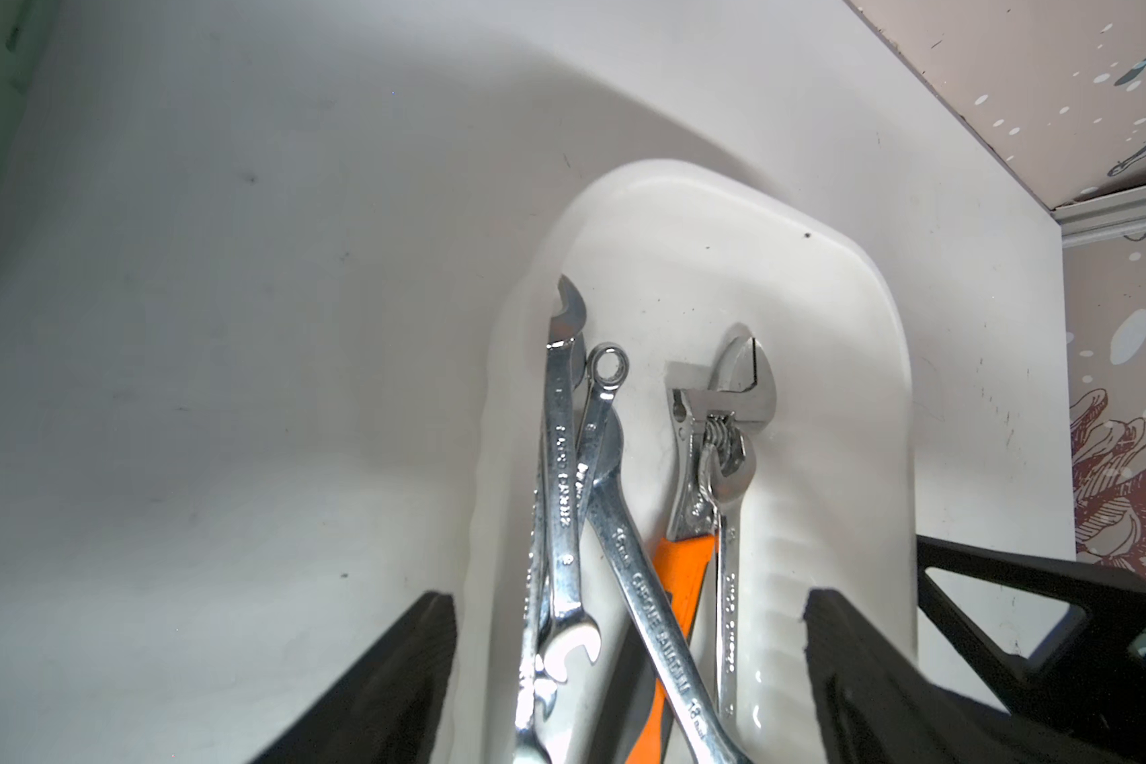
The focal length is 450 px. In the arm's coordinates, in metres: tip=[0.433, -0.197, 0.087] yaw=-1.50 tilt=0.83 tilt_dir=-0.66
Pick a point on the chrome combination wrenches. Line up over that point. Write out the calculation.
Chrome combination wrenches: at (564, 488)
Going straight down, the gripper lands at: (518, 538)
Offset right in the picture ≈ 0.017 m
Offset up in the picture ≈ 0.013 m
Picture right, in the arm's axes = (cos(yaw), sin(yaw)) = (cos(-1.50), sin(-1.50)) = (0.071, -0.997)
Picture up, in the arm's axes = (-sin(yaw), cos(yaw)) = (0.997, 0.071)
Move = offset right × picture right + offset up × picture up = 0.017 × (0.071, -0.997) + 0.013 × (0.997, 0.071) = (0.014, -0.016) m
New position = tip + move = (0.433, -0.197) + (0.014, -0.016) = (0.447, -0.213) m
Length of the move = √(0.014² + (-0.016)²) = 0.021 m
Already lined up (within 0.02 m)? 0.021 ≥ 0.02, so no
